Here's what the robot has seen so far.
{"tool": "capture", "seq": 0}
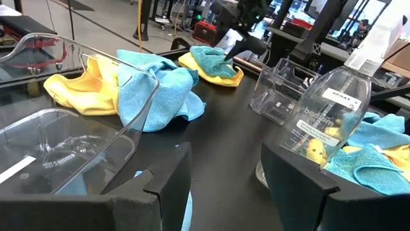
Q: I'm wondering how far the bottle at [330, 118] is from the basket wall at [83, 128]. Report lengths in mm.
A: Around 327 mm.
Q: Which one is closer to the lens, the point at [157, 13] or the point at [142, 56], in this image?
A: The point at [142, 56], I think.
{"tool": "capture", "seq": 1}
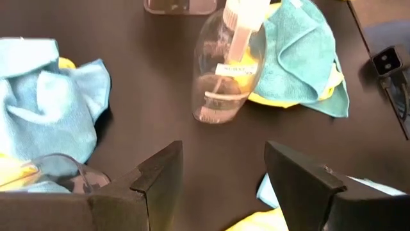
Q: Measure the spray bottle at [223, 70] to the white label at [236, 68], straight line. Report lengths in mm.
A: I'd say 13 mm.
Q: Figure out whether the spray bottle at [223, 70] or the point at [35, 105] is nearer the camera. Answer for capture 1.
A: Going with the spray bottle at [223, 70].
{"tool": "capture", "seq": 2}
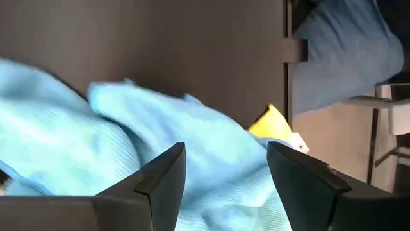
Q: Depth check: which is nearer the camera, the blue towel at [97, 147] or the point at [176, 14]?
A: I'd say the blue towel at [97, 147].
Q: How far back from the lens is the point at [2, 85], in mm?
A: I'd say 123 mm.
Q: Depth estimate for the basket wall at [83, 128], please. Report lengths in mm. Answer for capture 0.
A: That's 298 mm.
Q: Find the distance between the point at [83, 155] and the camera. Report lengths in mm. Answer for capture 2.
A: The camera is 132 mm from the point at [83, 155].
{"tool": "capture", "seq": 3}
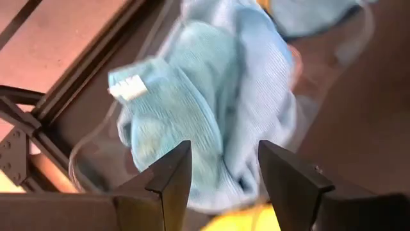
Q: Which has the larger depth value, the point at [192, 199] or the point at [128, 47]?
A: The point at [128, 47] is further.
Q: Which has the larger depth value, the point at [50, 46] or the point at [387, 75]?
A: The point at [50, 46] is further away.
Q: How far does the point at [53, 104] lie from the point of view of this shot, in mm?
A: Maybe 288 mm.
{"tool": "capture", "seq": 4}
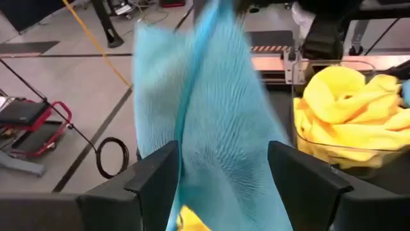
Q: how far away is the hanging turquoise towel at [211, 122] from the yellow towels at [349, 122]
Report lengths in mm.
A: Just about 339 mm.
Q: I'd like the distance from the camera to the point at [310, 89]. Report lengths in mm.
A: The depth is 438 mm.
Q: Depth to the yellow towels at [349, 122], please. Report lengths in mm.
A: About 360 mm.
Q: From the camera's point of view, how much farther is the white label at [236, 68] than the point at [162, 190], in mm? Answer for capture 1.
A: by 118 mm
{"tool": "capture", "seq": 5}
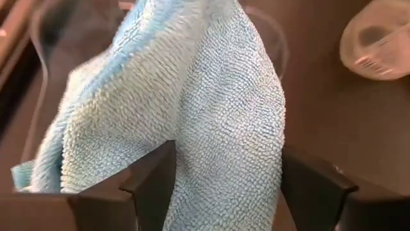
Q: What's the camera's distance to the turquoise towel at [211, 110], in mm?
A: Around 108 mm.
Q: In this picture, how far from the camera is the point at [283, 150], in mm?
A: Looks like 93 mm.
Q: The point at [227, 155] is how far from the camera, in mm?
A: About 100 mm from the camera.
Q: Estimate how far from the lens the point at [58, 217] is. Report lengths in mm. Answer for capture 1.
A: I'd estimate 36 mm.
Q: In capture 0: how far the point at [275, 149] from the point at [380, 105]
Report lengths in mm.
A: 1159 mm or so.
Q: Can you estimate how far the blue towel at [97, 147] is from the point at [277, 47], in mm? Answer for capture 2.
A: The distance is about 187 mm.
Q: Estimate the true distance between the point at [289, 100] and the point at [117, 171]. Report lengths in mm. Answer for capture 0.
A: roughly 383 mm
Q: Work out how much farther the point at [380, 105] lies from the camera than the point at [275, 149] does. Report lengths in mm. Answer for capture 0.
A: by 859 mm
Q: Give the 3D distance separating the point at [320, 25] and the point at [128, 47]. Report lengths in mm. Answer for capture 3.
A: I get 252 mm.
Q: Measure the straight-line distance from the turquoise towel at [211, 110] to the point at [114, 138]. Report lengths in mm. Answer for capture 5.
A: approx 50 mm
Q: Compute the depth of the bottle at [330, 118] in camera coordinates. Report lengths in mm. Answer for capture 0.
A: It's 242 mm away.
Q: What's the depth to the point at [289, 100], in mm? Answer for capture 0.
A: About 471 mm from the camera.
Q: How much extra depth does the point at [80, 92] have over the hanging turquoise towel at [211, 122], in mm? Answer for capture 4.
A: The point at [80, 92] is 2272 mm farther back.
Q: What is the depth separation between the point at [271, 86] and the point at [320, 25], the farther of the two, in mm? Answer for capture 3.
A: Just about 69 mm.
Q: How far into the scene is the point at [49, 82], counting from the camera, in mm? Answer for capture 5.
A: Roughly 239 mm.
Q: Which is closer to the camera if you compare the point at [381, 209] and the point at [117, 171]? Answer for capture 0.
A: The point at [381, 209] is nearer.
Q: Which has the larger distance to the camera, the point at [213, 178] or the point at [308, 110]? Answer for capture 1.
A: I think the point at [308, 110].
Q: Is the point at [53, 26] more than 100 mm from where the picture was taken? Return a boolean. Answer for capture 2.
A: True
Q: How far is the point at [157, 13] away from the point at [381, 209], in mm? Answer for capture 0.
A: They're about 5133 mm apart.
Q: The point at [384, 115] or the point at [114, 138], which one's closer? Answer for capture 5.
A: The point at [114, 138] is the nearer one.
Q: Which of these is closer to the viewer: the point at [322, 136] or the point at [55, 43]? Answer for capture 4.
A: The point at [322, 136] is the nearer one.
